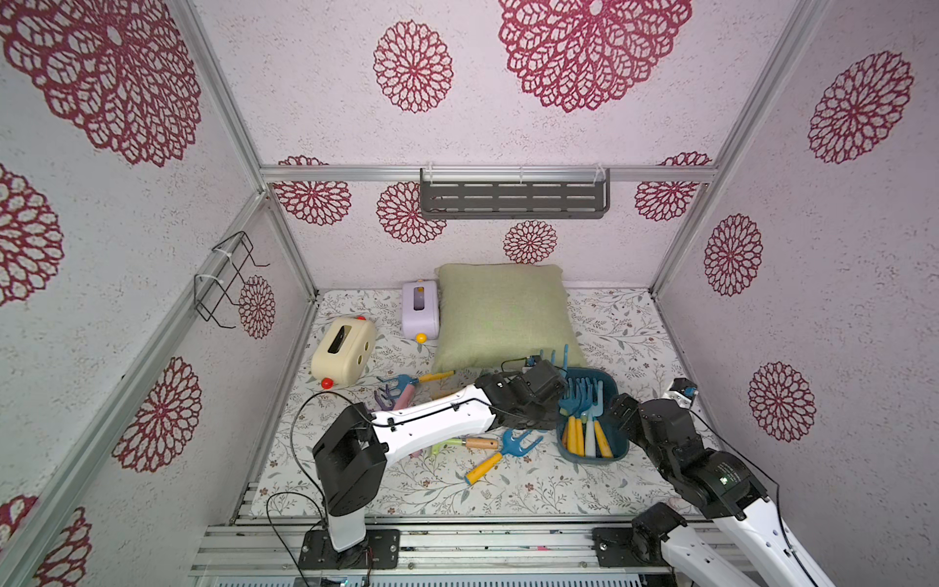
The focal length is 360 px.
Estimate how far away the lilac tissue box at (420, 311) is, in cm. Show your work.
Endpoints: (402, 311), (438, 311)
Physical size ~ 10.8 cm
Size in pixels = 438 - 402 = 36 px
Distance from the camera = focal length * physical size / size in pixels = 360 * 10.8 / 36 = 108.0 cm
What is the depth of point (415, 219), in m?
1.080
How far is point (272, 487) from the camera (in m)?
0.838
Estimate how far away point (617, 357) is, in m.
1.070
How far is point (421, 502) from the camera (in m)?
0.818
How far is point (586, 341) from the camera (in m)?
1.109
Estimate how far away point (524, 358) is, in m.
0.741
